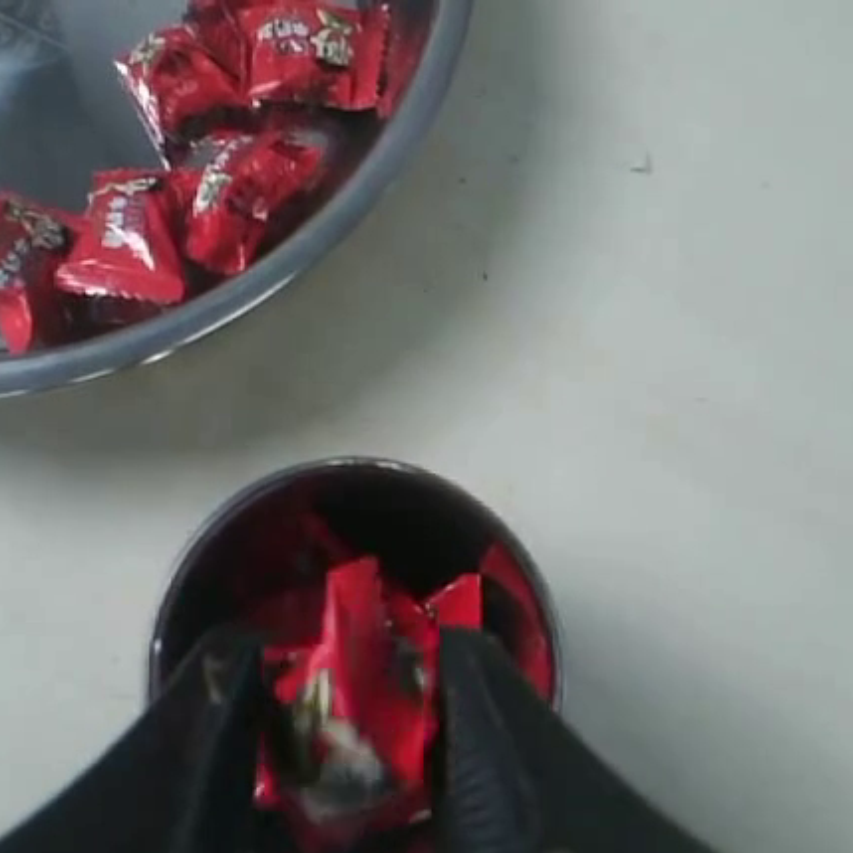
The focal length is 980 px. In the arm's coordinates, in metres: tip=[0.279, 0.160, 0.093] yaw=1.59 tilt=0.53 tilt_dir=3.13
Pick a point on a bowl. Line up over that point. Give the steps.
Bowl: pixel (396, 511)
Where the gripper would land: (335, 652)
Error right in the image ≈ 0.009 m
Error up in the image ≈ 0.027 m
Image right, in the arm's axes = (cos(yaw), sin(yaw)) = (cos(1.59), sin(1.59)) = (-0.019, 1.000)
Image up, in the arm's axes = (-sin(yaw), cos(yaw)) = (-1.000, -0.019)
Move = error right × image right + error up × image up = 0.009 × (-0.019, 1.000) + 0.027 × (-1.000, -0.019) = (-0.027, 0.008) m
New position = tip + move = (0.279, 0.160) + (-0.027, 0.008) = (0.252, 0.168) m
Distance to move = √((-0.027)² + 0.008²) = 0.028 m
Lined up before moving (within 0.02 m)? 0.028 ≥ 0.02, so no
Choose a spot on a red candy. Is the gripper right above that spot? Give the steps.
Red candy: pixel (4, 277)
Where the gripper would land: (335, 652)
Error right in the image ≈ -0.073 m
Error up in the image ≈ 0.078 m
Image right, in the arm's axes = (cos(yaw), sin(yaw)) = (cos(1.59), sin(1.59)) = (-0.019, 1.000)
Image up, in the arm's axes = (-sin(yaw), cos(yaw)) = (-1.000, -0.019)
Move = error right × image right + error up × image up = -0.073 × (-0.019, 1.000) + 0.078 × (-1.000, -0.019) = (-0.077, -0.074) m
New position = tip + move = (0.279, 0.160) + (-0.077, -0.074) = (0.202, 0.086) m
Distance to move = √((-0.077)² + (-0.074)²) = 0.107 m
Lined up (within 0.02 m)? 0.107 ≥ 0.02, so no
